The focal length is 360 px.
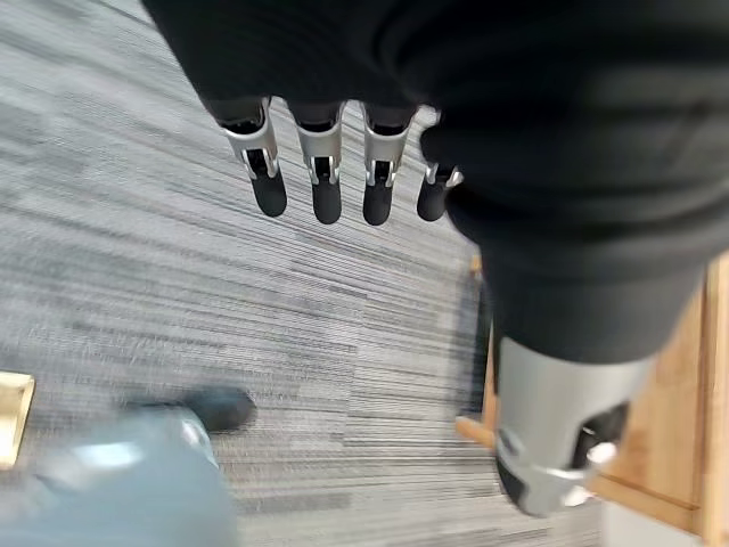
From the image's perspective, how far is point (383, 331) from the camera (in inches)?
27.55

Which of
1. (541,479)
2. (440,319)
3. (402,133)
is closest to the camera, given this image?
(541,479)

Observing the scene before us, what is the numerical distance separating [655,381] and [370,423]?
1.503ft

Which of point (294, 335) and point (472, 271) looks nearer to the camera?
point (294, 335)

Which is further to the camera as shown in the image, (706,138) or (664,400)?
(664,400)

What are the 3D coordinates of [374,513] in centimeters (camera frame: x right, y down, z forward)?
(1.3, 41.5, 67.2)

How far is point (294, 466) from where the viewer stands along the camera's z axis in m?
0.61

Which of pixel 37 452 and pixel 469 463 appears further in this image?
pixel 469 463

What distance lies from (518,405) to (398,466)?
0.70 metres

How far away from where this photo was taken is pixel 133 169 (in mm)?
531

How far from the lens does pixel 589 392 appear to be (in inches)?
2.57

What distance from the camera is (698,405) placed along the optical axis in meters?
0.44

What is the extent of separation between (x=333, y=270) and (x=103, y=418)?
406 millimetres

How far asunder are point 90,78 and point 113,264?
277 mm

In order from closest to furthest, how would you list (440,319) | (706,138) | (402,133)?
(706,138) < (402,133) < (440,319)

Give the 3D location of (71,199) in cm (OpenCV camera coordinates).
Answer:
(-41.5, -13.4, 49.9)

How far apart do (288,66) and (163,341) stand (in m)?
0.56

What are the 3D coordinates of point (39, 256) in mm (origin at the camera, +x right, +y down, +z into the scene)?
(-444, -52, 480)

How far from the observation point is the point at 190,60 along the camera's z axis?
75mm

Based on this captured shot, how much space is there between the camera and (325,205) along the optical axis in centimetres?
18.2

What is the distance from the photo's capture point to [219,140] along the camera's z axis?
22.96 inches

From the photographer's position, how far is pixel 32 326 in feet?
1.55

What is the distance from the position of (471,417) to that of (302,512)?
0.40 meters
